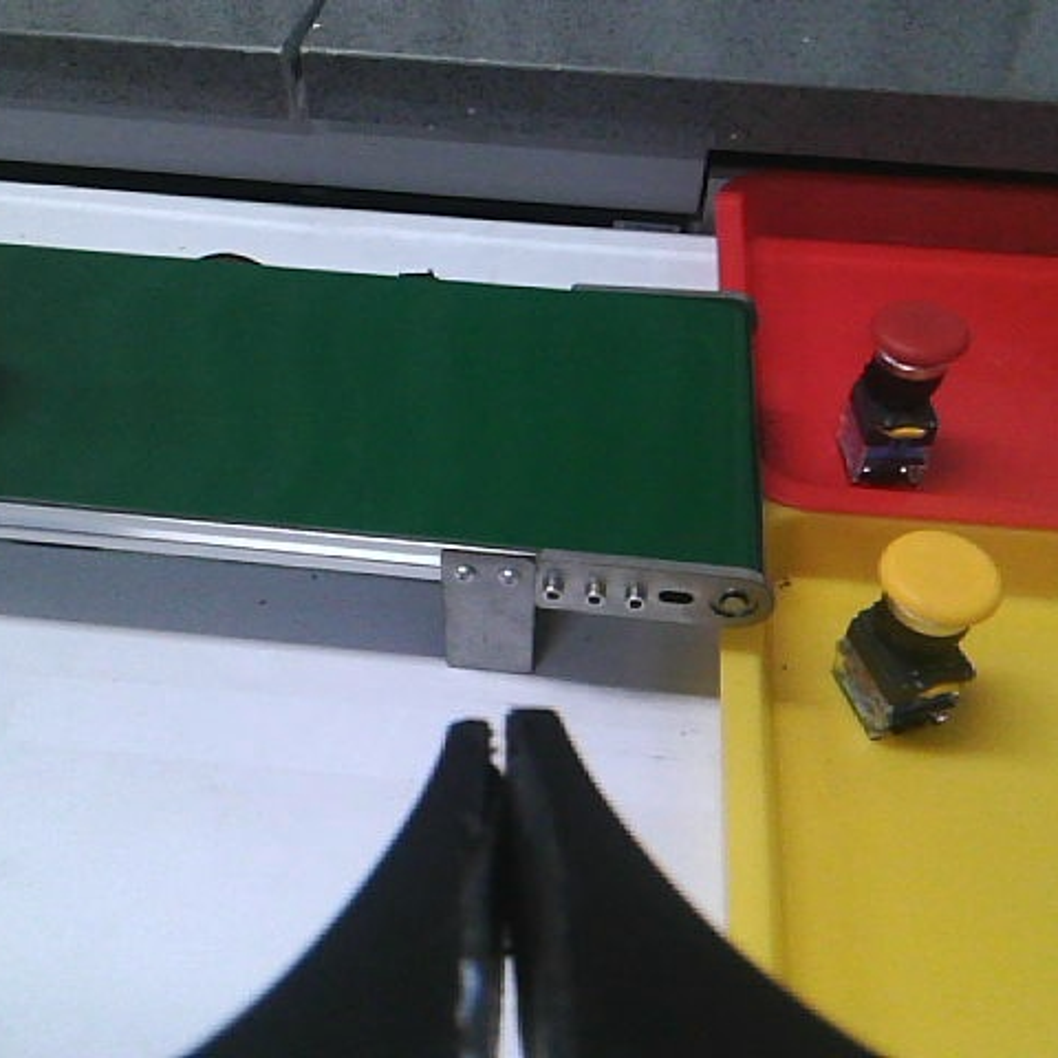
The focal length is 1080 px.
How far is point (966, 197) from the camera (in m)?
0.579
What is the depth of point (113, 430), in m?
0.408
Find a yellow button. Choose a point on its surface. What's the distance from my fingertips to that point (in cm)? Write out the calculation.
Where the fingertips would meet: at (521, 801), depth ≈ 11.7 cm
Yellow button: at (937, 578), depth ≈ 34.9 cm
Ahead = object depth - fingertip depth = 34.9 - 11.7 = 23.2 cm
Right of the fingertips ≈ 13.9 cm
Down from the fingertips ≈ -0.8 cm
Straight-line distance = √(ahead² + right² + down²) = √(23.2² + 13.9² + (-0.8)²) = 27.1 cm
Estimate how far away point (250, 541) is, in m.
0.378
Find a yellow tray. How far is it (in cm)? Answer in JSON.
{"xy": [977, 887], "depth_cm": 35.8}
